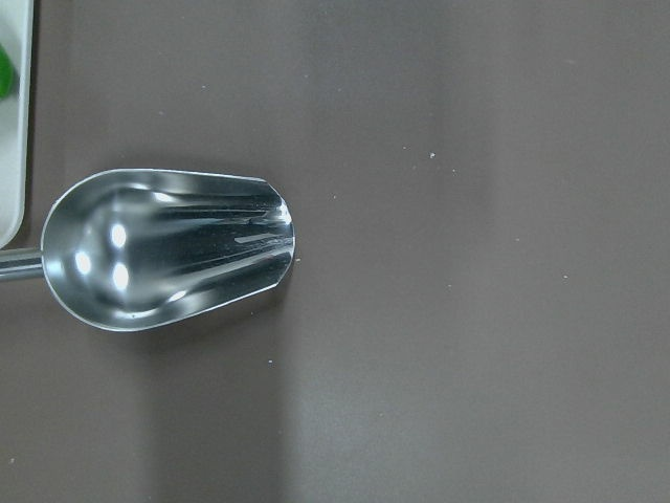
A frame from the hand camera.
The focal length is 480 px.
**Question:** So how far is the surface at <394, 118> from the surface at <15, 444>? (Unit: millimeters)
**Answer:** About 344 mm

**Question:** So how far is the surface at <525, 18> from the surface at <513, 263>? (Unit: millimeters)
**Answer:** About 162 mm

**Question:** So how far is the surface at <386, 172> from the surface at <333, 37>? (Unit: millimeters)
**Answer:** About 97 mm

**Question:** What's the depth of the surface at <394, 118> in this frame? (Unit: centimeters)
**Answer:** About 32.3 cm

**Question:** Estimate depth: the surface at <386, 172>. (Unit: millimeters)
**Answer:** About 324 mm

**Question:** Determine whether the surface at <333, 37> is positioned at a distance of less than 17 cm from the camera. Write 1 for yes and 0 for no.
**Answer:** 0

